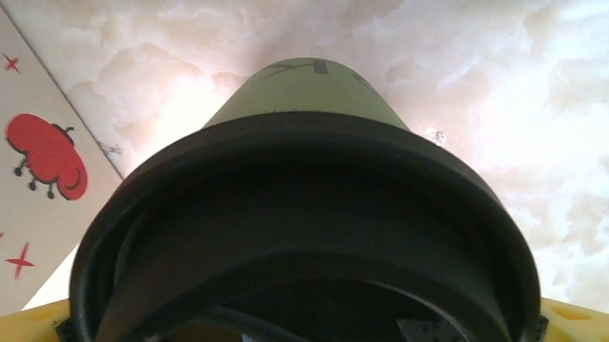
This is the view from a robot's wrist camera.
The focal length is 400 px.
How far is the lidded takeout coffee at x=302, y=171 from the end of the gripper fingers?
approx. 4.5 centimeters
